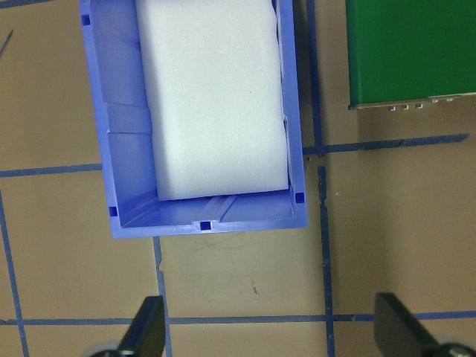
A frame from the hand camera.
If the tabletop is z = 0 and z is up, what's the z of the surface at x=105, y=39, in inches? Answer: 4.5 inches
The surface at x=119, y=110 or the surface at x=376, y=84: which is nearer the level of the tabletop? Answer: The surface at x=376, y=84
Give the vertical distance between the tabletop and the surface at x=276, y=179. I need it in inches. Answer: 1.3 inches
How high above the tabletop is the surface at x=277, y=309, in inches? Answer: 0.0 inches
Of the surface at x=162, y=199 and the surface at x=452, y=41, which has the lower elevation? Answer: The surface at x=162, y=199
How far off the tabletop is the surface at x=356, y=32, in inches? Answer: 2.7 inches
